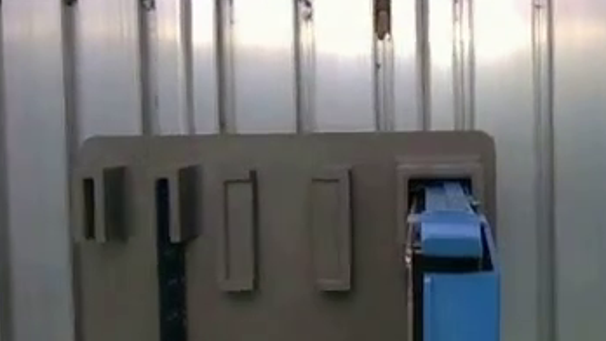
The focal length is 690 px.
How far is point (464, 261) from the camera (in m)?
0.189
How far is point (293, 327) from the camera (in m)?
0.342
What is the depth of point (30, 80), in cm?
35.2
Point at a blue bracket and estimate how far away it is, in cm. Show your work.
Location: (460, 300)
Edges: (423, 277), (498, 274)
Apparent span = sqrt((498 - 423)^2 + (277 - 274)^2) = 75 px
Physical span ≈ 2.0 cm
Distance from the camera = focal length * physical span / apparent span = 690 * 2.0 / 75 = 18.4 cm
